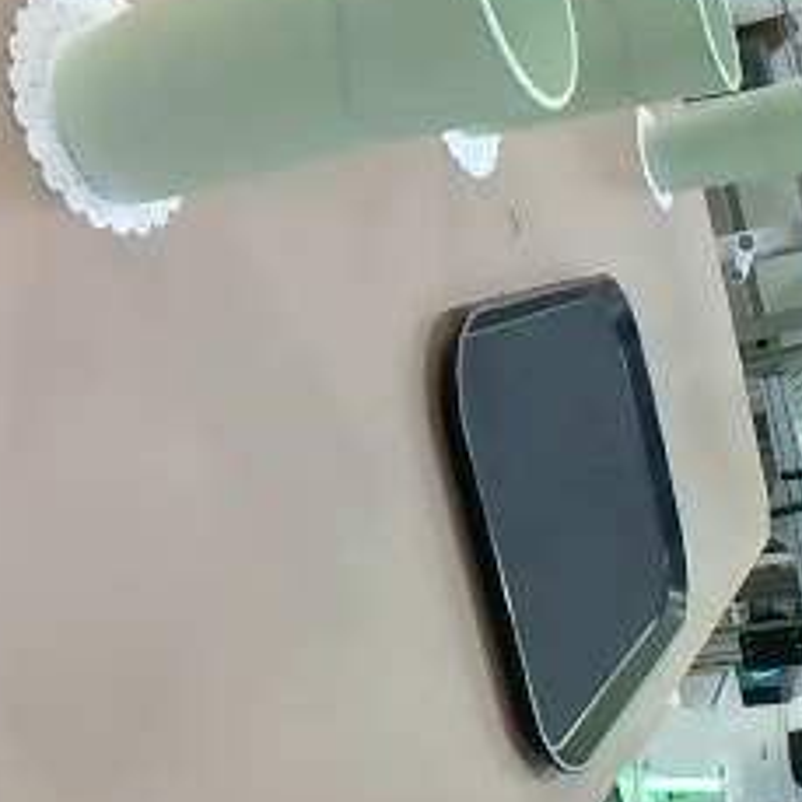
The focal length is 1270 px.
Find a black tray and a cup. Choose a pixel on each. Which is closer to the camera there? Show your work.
Black tray: at (548, 390), depth ~ 75.9 cm
Cup: at (408, 12), depth ~ 32.7 cm
Compare the depths: 32.7 < 75.9
Answer: cup
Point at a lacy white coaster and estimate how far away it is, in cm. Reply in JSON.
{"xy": [64, 5], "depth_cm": 38.7}
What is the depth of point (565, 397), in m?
0.79
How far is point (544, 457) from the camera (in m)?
0.74
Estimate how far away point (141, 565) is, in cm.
40.5
